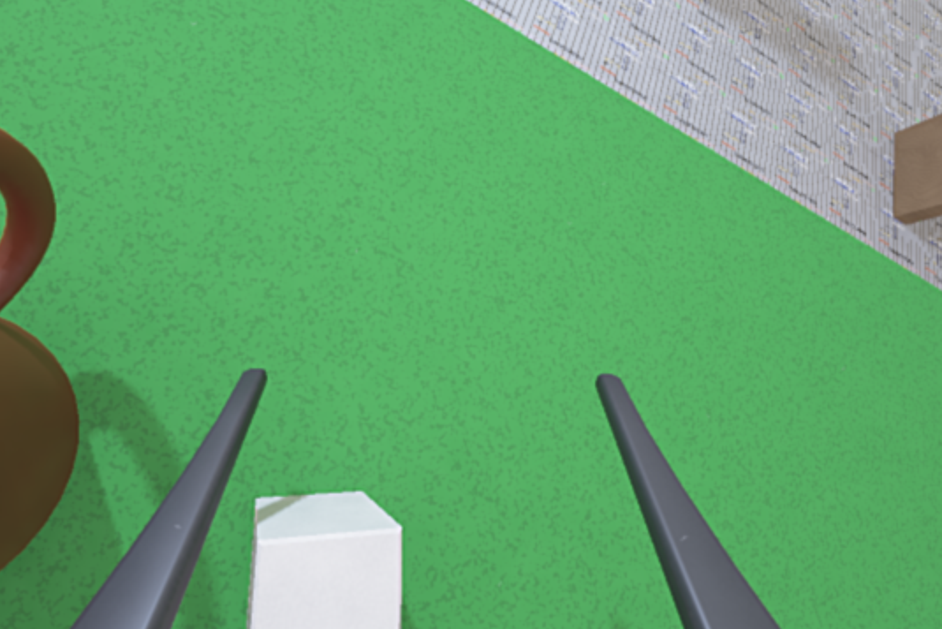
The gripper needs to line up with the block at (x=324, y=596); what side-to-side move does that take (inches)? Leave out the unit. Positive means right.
-0.9
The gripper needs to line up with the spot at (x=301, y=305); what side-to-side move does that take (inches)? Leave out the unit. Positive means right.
-1.8
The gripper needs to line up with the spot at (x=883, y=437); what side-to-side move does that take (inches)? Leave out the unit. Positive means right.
9.3
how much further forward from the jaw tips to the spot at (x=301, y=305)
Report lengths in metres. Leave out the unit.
0.038
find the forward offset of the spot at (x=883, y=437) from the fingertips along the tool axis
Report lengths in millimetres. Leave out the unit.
70
